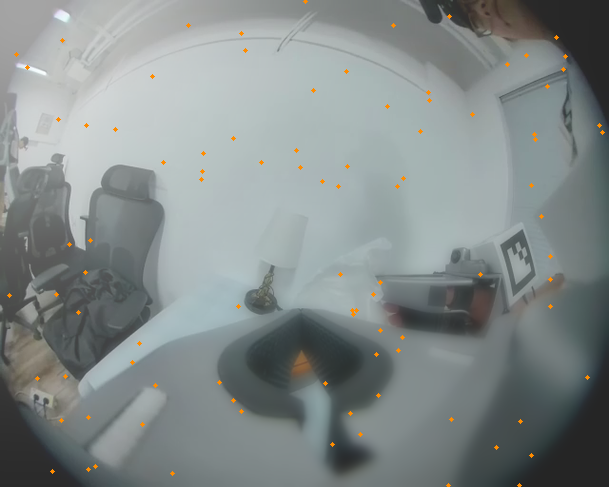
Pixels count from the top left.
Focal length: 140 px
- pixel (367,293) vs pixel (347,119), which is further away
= pixel (347,119)
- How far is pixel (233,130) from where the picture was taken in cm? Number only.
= 50.9
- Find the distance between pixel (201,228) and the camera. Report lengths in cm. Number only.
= 57.7
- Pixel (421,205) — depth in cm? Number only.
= 51.8
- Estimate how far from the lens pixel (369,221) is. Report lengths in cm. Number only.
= 57.2
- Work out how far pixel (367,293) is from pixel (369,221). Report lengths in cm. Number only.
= 51.0
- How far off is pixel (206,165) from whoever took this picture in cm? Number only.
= 53.2
